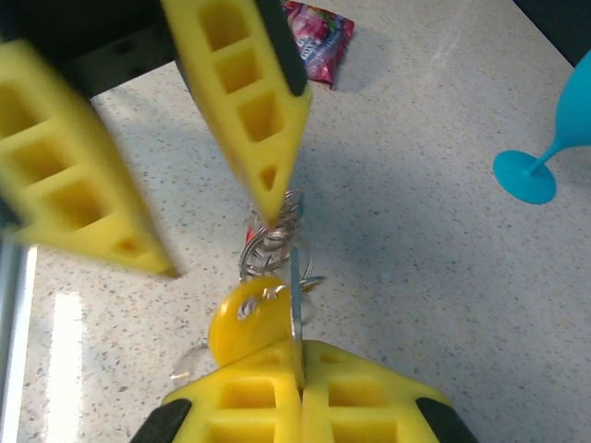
<question>depth from camera for the spot at pixel (527, 204)
Report lengths in centimetres. Return JSON.</question>
<answer>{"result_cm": 38.7}</answer>
<question>Camera-to-spot at pixel (324, 303) range, in centimetres? Return JSON.</question>
<answer>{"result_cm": 30.0}</answer>
<question>how far away is the spot at pixel (65, 20) from the camera in this shot
Report lengths in centimetres. Return JSON.</question>
<answer>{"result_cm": 9.7}</answer>
<question>checking depth order, the spot at pixel (298, 368) or the spot at pixel (312, 51) nearer the camera? Return JSON.</question>
<answer>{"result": "spot at pixel (298, 368)"}</answer>
<question>I want to know how far the spot at pixel (559, 127) is from the camera. Report lengths in centimetres. Return JSON.</question>
<answer>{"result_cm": 34.0}</answer>
<question>I'd like the distance from the camera to the spot at pixel (421, 400). Report lengths in centimetres. Return JSON.</question>
<answer>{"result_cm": 6.2}</answer>
